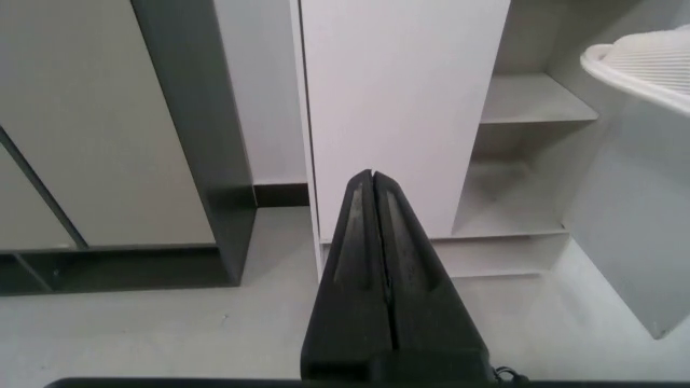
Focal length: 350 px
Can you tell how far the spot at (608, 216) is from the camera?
Around 0.498 metres
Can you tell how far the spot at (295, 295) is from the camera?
Around 0.640 metres
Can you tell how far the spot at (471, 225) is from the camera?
Around 0.602 metres
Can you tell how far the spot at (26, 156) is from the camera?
Around 0.449 metres
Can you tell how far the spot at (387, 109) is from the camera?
Around 0.424 metres
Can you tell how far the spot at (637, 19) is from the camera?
Around 0.431 metres
